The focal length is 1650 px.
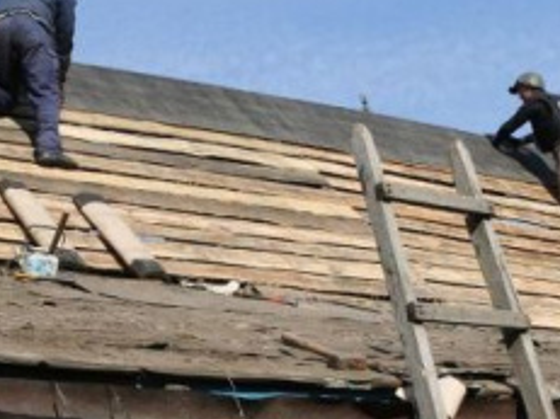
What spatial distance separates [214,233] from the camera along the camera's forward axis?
10.2m

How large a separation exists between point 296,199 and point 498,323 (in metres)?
4.75

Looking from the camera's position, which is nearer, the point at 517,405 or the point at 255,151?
the point at 517,405

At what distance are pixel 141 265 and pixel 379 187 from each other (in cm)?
234

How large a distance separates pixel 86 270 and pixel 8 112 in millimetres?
2442

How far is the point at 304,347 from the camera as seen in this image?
7.71 m

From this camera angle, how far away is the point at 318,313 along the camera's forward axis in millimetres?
9164

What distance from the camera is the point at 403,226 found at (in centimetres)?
1193

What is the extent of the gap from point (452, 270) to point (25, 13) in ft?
11.0

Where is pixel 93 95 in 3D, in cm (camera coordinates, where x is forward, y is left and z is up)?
(1226, 140, 85)

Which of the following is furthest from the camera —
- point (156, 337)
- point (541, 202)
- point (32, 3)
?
point (541, 202)

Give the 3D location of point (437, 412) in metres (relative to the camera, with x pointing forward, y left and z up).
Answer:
(6.57, -0.62, -0.81)

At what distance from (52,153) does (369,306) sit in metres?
2.23

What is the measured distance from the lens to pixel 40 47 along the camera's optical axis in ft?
34.9

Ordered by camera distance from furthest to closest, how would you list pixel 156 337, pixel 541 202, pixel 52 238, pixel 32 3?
pixel 541 202
pixel 32 3
pixel 52 238
pixel 156 337

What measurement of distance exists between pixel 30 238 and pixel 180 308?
4.01ft

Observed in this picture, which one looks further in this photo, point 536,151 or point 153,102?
point 536,151

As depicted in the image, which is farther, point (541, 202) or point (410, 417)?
point (541, 202)

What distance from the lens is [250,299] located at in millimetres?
9246

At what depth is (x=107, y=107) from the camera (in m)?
12.1

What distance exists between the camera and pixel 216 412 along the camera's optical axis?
6.84 metres

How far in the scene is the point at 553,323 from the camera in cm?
1101

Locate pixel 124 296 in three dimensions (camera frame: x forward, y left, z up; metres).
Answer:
(8.26, 0.78, -0.44)
